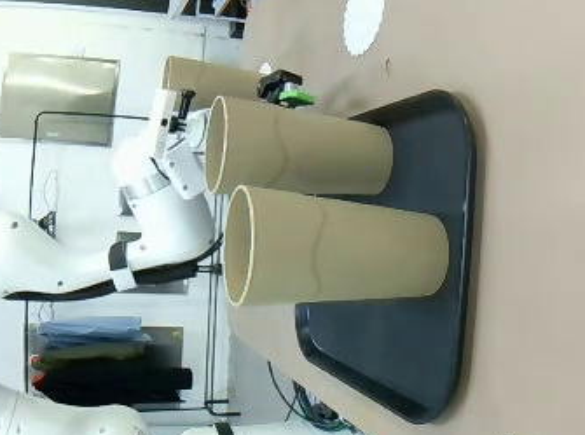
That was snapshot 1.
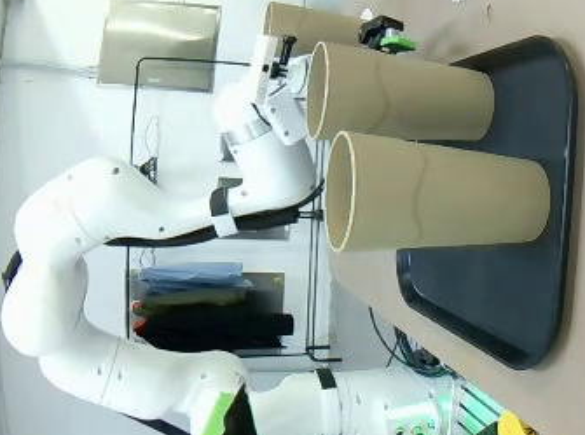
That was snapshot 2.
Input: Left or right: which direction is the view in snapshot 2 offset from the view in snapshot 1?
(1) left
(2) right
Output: (1) left
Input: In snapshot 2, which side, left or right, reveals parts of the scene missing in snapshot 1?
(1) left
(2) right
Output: (1) left
